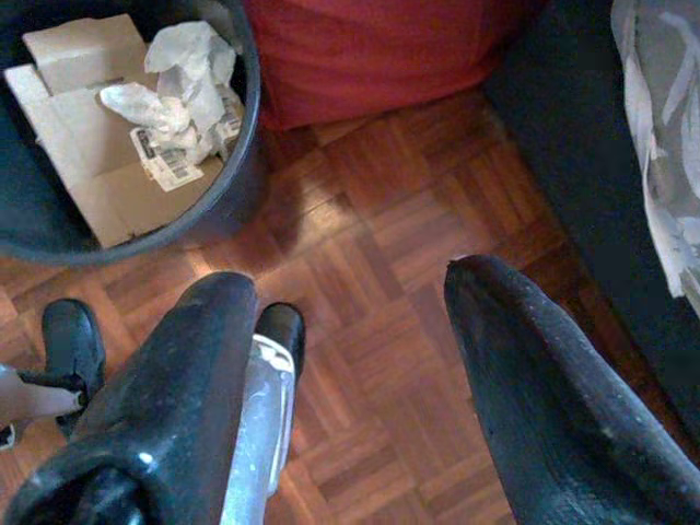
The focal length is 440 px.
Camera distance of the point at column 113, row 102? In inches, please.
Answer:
18.8
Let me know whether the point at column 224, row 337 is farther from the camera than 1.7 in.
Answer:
Yes.
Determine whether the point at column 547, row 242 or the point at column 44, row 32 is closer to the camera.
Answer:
point at column 44, row 32
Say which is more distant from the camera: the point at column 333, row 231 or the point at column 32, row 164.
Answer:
point at column 333, row 231
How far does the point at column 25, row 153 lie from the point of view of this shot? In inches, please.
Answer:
17.8
